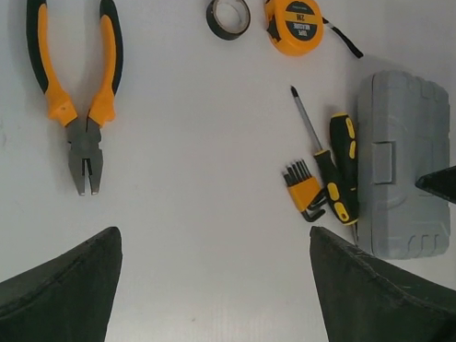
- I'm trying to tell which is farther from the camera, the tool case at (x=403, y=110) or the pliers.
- The tool case sits farther back.
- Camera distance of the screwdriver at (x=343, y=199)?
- That's 0.375 m.
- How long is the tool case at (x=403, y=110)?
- Roughly 0.198 m at its longest.
